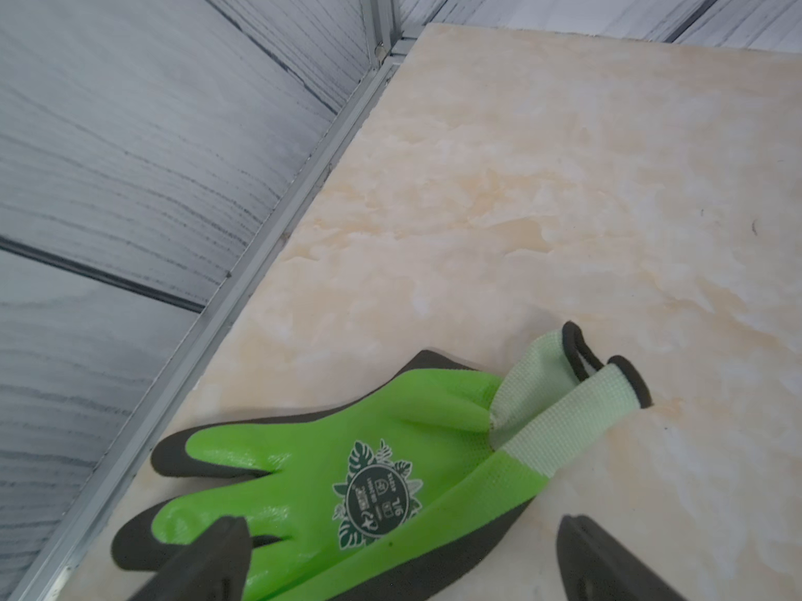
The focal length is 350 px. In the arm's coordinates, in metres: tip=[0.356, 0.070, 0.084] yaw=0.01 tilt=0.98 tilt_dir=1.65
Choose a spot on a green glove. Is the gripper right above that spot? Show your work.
Green glove: at (367, 455)
Going straight down, the gripper lands at: (404, 527)
Error right in the image ≈ -0.017 m
Error up in the image ≈ 0.027 m
Image right, in the arm's axes = (cos(yaw), sin(yaw)) = (cos(0.01), sin(0.01)) = (1.000, 0.010)
Image up, in the arm's axes = (-sin(yaw), cos(yaw)) = (-0.010, 1.000)
Move = error right × image right + error up × image up = -0.017 × (1.000, 0.010) + 0.027 × (-0.010, 1.000) = (-0.017, 0.027) m
New position = tip + move = (0.356, 0.070) + (-0.017, 0.027) = (0.339, 0.097) m
Distance to move = √((-0.017)² + 0.027²) = 0.032 m
Lined up (within 0.02 m)? 0.032 ≥ 0.02, so no
